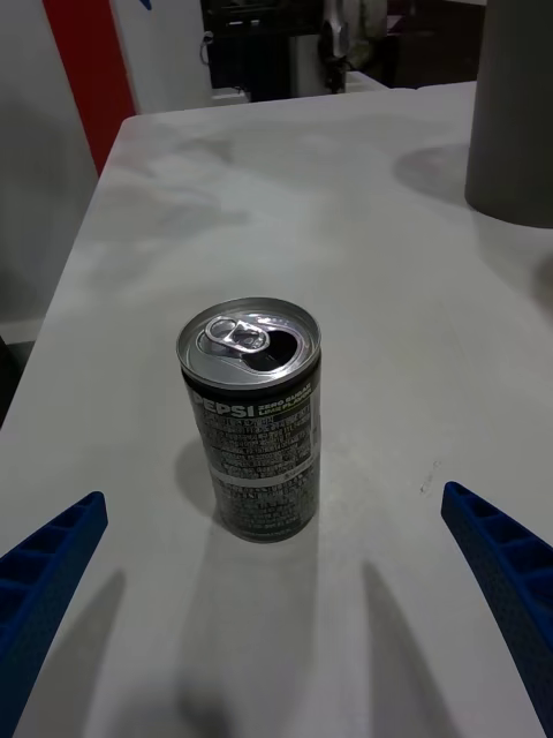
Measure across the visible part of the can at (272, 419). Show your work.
True span ≈ 4.6 cm
Endpoints: (196, 419), (319, 419)
Span in pixels = 319 − 196 = 123 px
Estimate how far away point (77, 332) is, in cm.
34.1
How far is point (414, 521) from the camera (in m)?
0.22
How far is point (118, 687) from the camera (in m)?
0.17
